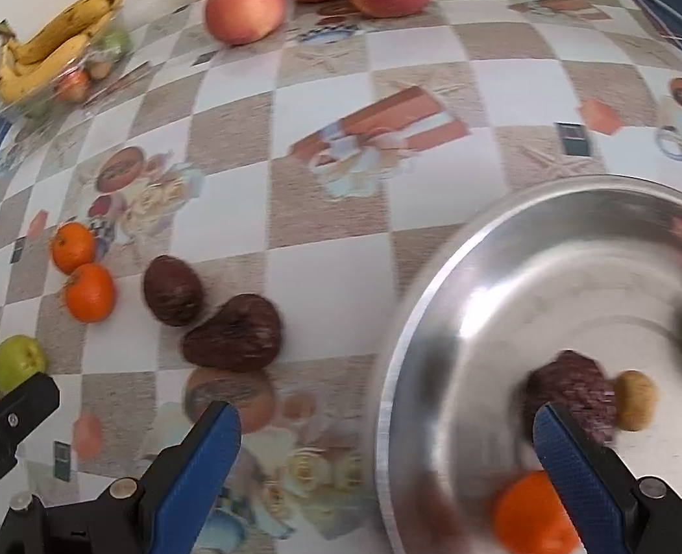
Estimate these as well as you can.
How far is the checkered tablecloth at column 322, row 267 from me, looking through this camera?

20.2 cm

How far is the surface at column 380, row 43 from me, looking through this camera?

26.1 cm

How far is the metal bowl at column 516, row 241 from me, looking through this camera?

16.3 cm

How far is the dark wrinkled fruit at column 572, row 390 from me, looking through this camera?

12.3 cm

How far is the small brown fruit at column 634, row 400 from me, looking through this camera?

12.4 cm

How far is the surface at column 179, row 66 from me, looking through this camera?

31.6 cm

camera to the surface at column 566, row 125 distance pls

20.2 cm

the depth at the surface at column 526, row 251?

16.7 cm

